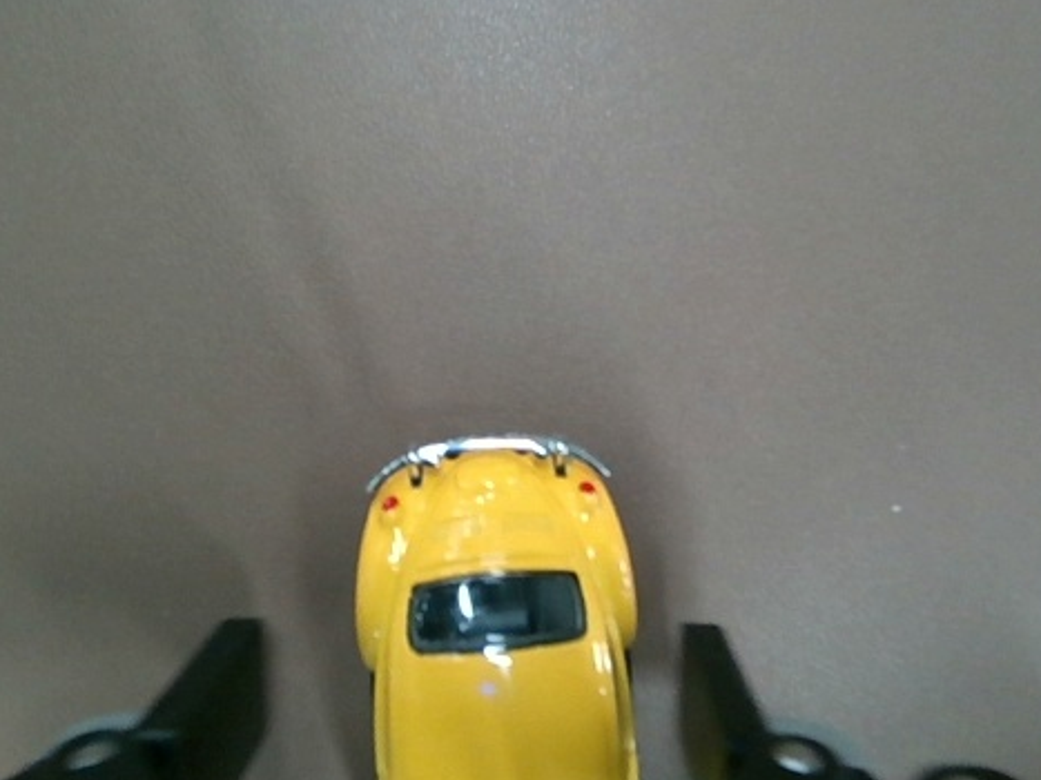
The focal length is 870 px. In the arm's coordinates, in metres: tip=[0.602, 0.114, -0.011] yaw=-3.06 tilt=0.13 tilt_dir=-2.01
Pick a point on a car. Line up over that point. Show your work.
Car: pixel (498, 696)
Where the gripper would land: (479, 656)
Offset right in the image ≈ 0.003 m
Offset up in the image ≈ 0.009 m, after correcting for the viewing angle (in raw pixels, the point is below the landing spot)
Image right, in the arm's axes = (cos(yaw), sin(yaw)) = (cos(-3.06), sin(-3.06)) = (-0.997, -0.082)
Image up, in the arm's axes = (-sin(yaw), cos(yaw)) = (0.082, -0.997)
Move = offset right × image right + offset up × image up = 0.003 × (-0.997, -0.082) + 0.009 × (0.082, -0.997) = (-0.002, -0.009) m
Goal = tip + move = (0.602, 0.114) + (-0.002, -0.009) = (0.600, 0.105) m
Length of the move = √((-0.002)² + (-0.009)²) = 0.009 m
Already lined up (within 0.02 m)? 0.009 < 0.02, so yes
